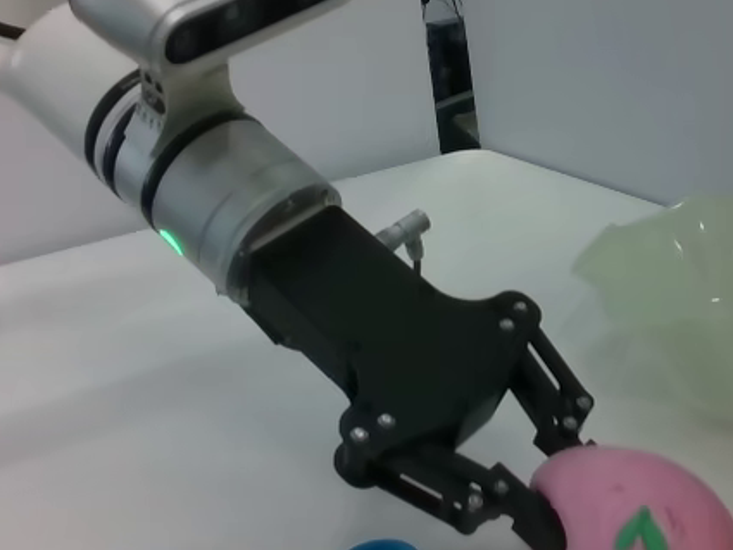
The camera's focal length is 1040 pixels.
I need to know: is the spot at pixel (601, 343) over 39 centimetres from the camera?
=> yes
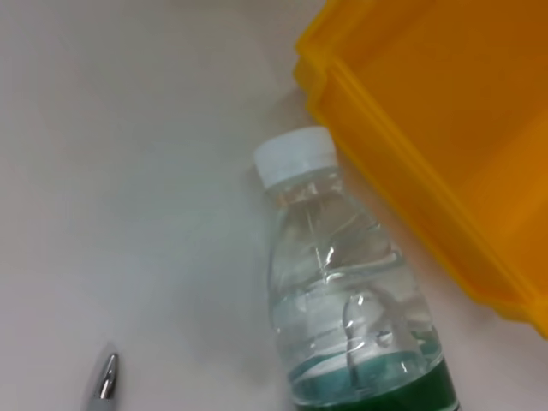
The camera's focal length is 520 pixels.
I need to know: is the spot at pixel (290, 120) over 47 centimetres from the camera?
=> no
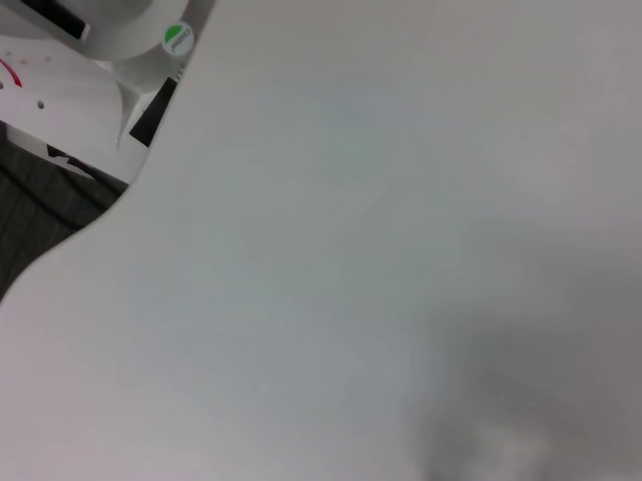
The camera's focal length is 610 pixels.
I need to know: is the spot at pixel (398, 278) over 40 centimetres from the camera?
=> no
